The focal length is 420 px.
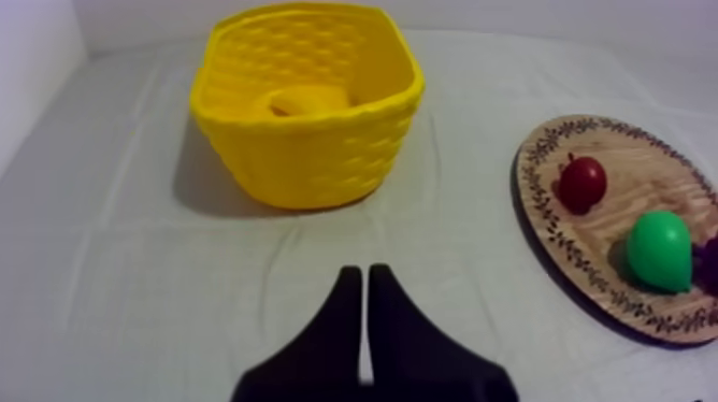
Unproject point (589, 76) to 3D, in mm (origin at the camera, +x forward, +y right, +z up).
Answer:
(621, 401, 217)

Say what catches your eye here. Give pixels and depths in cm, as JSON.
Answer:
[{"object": "wooden board", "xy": [637, 171], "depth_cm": 43.8}, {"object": "banana", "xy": [303, 100], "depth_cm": 49.5}, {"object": "yellow basket", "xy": [319, 171], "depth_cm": 33.5}]

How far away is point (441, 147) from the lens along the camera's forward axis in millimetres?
460

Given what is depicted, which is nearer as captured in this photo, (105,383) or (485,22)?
(105,383)

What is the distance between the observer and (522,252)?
13.99 inches

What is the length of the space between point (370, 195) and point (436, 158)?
94mm

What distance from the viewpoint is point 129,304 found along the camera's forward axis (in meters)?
0.305

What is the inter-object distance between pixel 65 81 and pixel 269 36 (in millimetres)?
422

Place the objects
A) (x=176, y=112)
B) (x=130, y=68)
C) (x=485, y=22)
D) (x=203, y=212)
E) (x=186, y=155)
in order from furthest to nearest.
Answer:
(x=485, y=22) > (x=130, y=68) > (x=176, y=112) > (x=186, y=155) > (x=203, y=212)

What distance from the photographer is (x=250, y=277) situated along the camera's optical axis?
331 millimetres

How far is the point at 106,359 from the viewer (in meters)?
0.268

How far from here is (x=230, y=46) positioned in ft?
1.425

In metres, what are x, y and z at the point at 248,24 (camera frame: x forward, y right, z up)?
(0.436, -0.126, 0.203)

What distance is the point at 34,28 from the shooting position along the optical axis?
0.461 m

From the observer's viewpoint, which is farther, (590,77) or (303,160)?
(590,77)

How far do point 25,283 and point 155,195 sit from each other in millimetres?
172

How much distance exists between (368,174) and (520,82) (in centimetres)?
36.1

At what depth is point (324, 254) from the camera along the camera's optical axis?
1.155ft
